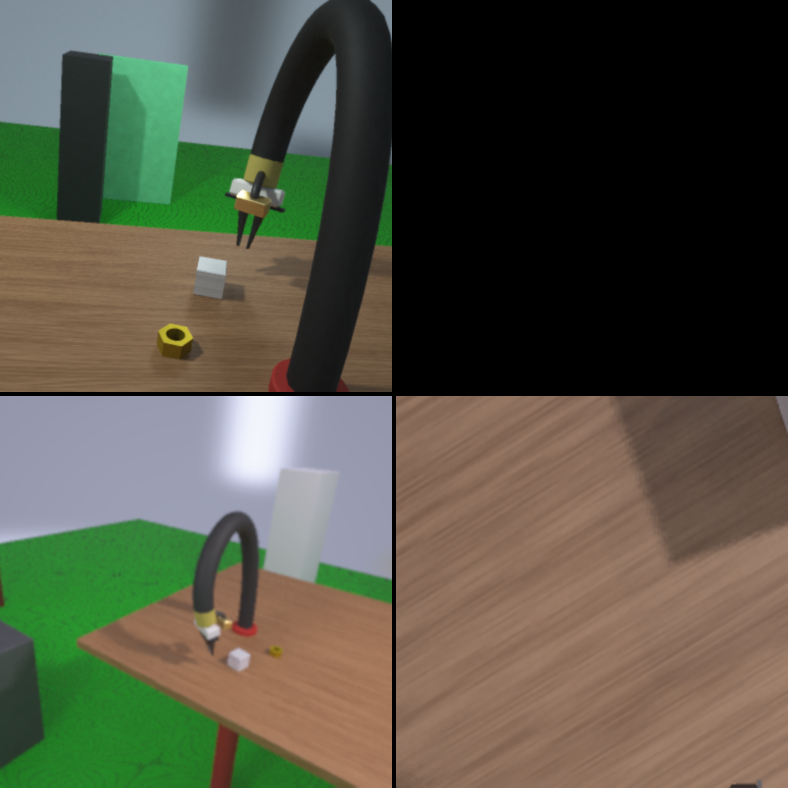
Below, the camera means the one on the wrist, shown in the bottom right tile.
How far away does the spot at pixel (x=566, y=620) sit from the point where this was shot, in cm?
13.1

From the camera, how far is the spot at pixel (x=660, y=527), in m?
0.125

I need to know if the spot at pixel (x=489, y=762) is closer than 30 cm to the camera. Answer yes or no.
Yes.

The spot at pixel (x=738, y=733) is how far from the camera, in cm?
12.1

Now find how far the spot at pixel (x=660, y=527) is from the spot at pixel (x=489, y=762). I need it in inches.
2.8

